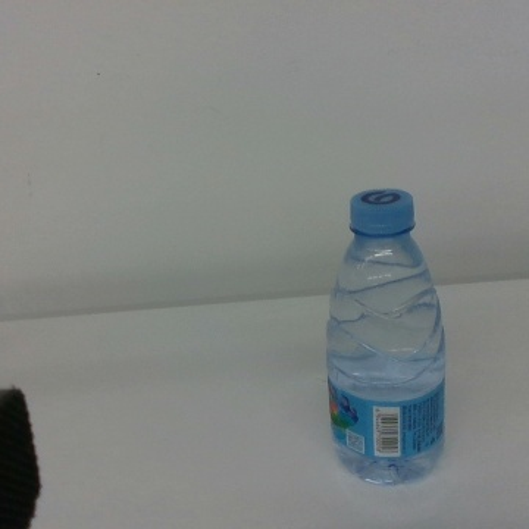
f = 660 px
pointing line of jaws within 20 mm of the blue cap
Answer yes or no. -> no
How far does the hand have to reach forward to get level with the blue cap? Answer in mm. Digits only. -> 204
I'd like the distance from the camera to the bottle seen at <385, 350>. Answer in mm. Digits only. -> 332
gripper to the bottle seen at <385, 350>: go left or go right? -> right
